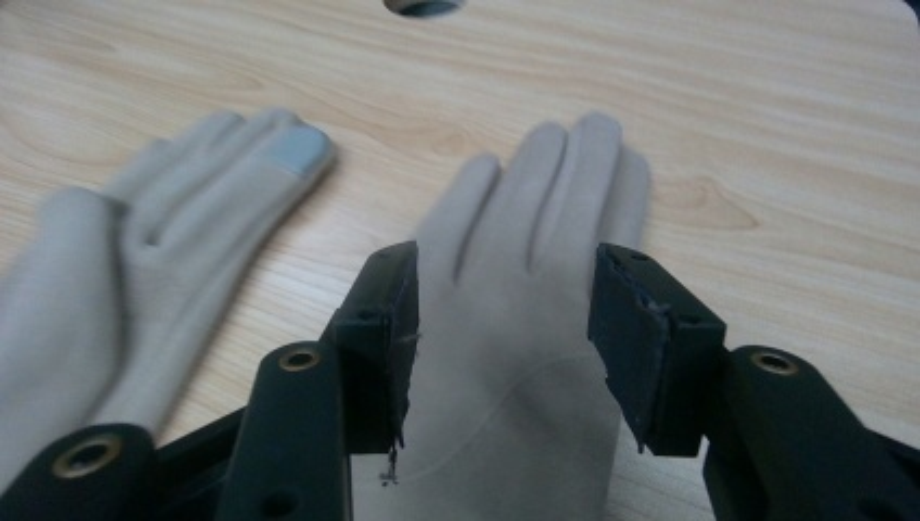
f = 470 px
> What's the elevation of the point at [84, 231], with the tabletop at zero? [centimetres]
Its height is 2.0cm.
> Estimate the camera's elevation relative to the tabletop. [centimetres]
The camera is at 14.8cm.
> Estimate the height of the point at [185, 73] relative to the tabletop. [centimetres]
Its height is 0.0cm.
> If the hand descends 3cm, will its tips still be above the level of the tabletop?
Yes.
